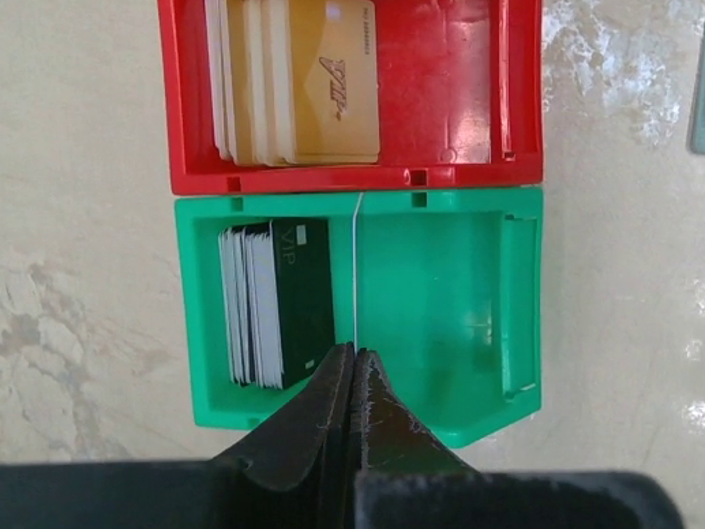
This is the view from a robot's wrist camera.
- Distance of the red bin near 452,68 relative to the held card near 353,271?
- 0.131 meters
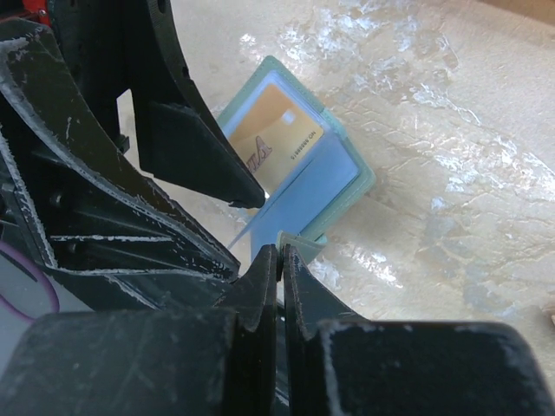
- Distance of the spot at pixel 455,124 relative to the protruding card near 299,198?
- 0.110 meters
